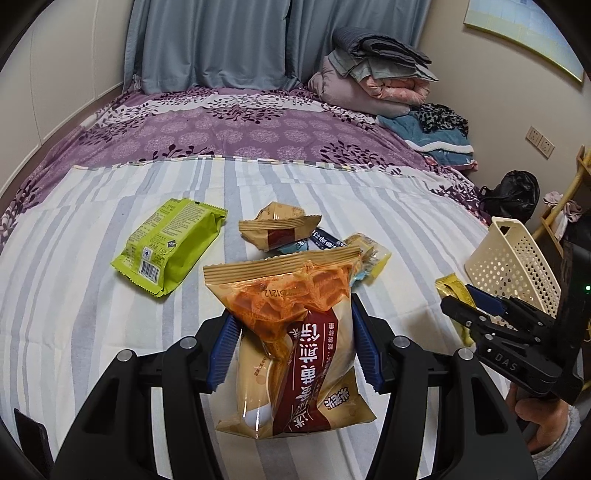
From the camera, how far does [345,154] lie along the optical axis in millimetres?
703

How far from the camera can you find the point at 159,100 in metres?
0.813

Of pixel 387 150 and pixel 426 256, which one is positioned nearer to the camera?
pixel 426 256

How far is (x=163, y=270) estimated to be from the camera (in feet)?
0.646

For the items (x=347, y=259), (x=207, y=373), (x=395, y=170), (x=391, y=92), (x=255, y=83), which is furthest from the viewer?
(x=255, y=83)

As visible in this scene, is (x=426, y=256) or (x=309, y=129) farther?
(x=309, y=129)

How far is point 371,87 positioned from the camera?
95.8 cm

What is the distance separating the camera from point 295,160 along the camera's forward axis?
1.897ft

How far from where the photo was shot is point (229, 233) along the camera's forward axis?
0.288m

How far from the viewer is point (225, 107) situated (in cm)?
81.6

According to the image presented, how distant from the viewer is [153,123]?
0.633 meters

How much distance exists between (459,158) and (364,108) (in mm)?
607

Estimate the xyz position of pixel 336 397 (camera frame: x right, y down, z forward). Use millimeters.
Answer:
(20, 73, 87)

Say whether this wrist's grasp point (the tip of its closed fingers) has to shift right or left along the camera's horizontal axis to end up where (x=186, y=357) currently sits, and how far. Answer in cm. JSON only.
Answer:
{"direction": "left", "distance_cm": 3.6}

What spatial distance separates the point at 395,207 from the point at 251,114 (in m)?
0.685

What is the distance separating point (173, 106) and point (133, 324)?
3.140 feet

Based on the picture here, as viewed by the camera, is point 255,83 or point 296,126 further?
point 255,83

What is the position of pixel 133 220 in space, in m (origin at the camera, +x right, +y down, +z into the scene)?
(-0.237, -0.032, 0.277)

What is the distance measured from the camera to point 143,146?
527 mm

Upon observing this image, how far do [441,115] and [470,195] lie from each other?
495 mm

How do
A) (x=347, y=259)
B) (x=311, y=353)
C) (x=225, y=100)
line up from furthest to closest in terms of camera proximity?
(x=225, y=100), (x=347, y=259), (x=311, y=353)

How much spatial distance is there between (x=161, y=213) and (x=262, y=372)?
0.229 metres

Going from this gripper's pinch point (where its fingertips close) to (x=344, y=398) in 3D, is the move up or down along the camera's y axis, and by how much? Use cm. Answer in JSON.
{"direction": "down", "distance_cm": 4.0}

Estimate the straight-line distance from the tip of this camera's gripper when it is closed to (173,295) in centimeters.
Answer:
14.8

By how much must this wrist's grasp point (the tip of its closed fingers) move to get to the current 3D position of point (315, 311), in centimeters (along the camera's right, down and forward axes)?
(0.9, -0.7, -4.2)

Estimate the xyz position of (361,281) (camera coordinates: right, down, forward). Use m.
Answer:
(0.084, 0.049, 0.265)

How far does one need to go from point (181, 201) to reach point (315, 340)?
0.249 meters
